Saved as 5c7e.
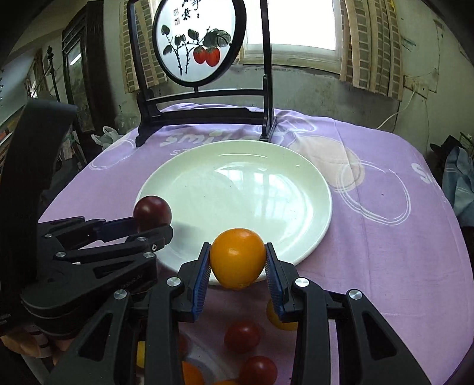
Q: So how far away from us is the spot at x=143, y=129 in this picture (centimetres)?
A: 43.9
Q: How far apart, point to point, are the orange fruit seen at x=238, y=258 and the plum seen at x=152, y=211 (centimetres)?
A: 9.7
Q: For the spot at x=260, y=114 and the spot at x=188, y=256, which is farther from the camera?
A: spot at x=260, y=114
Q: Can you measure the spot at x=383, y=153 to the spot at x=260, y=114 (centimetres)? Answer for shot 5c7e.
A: 29.2
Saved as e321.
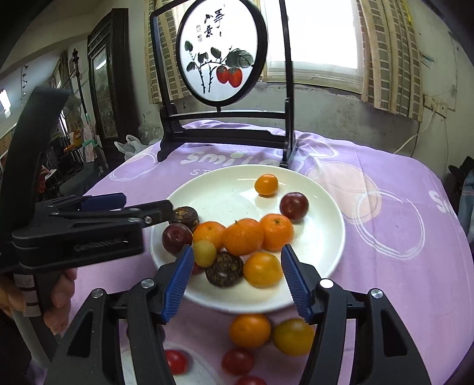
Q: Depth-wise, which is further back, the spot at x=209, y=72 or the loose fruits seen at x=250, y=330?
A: spot at x=209, y=72
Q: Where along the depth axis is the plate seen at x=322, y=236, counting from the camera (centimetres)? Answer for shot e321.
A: 21.4
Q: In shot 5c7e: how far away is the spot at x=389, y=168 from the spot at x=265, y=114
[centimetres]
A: 28.0
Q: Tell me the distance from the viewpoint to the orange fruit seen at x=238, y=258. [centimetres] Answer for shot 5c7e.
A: 10.0
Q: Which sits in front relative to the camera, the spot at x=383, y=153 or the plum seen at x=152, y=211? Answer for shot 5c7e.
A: plum seen at x=152, y=211
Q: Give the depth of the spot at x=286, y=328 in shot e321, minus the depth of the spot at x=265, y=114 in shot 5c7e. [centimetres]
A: -21.3
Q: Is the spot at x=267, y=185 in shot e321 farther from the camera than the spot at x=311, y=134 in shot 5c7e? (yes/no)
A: No.
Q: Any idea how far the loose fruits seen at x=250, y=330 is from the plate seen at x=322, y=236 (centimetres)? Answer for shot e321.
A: 14.7
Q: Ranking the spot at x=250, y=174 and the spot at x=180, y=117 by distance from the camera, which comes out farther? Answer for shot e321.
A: spot at x=180, y=117
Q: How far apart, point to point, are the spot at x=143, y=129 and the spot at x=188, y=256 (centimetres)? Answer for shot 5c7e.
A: 42.2
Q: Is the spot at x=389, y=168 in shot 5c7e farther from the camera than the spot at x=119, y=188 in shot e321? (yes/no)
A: No.
